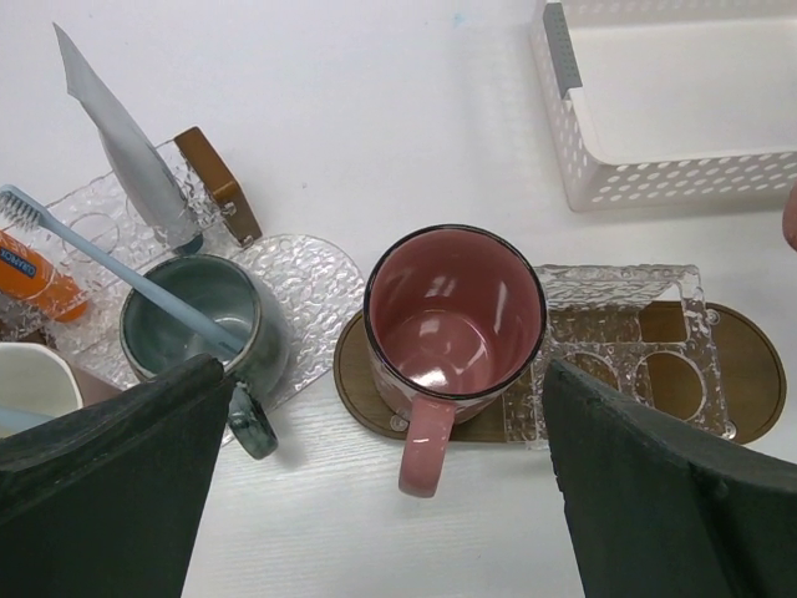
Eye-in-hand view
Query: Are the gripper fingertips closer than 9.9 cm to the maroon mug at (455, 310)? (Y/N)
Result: N
